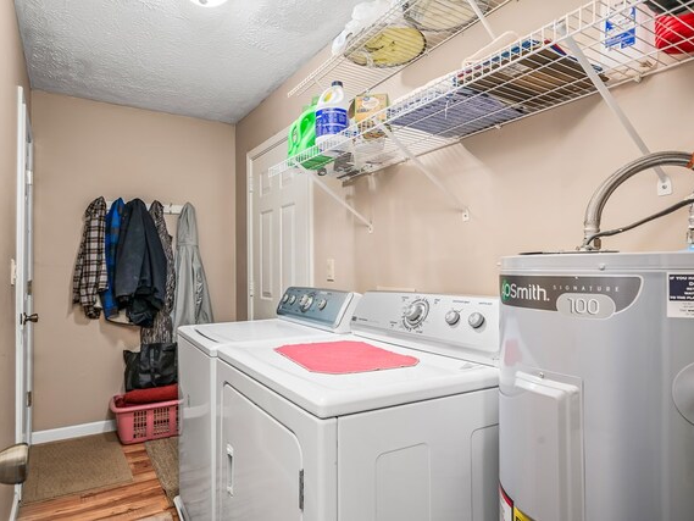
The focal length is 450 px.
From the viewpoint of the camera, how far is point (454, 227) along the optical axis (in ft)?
5.34

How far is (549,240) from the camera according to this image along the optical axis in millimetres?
1298

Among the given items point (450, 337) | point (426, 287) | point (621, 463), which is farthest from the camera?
point (426, 287)

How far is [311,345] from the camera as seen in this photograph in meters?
1.39

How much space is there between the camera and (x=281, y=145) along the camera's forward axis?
289 cm

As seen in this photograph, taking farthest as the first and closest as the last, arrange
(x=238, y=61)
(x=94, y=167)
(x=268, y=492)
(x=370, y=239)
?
(x=94, y=167), (x=238, y=61), (x=370, y=239), (x=268, y=492)

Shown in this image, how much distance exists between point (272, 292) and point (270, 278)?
101mm

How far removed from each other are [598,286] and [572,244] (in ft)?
2.06

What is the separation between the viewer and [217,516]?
4.80 ft

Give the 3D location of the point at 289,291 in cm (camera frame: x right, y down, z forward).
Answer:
(-28, 15, 218)

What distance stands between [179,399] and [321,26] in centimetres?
187

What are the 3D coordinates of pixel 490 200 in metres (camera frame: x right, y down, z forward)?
(0.47, -0.20, 1.49)

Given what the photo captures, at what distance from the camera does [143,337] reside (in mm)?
3289

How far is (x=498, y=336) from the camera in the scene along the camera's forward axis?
1115 millimetres

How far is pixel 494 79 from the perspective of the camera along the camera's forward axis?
1.14 metres

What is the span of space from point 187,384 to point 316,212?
3.75ft

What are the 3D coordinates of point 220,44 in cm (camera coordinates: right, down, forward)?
(-67, -114, 238)

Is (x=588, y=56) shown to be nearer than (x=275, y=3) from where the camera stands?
Yes

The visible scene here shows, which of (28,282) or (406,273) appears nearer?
(406,273)

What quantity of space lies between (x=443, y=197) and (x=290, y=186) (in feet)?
4.39

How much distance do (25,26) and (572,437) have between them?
111 inches

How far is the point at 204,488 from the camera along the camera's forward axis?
1.60 m
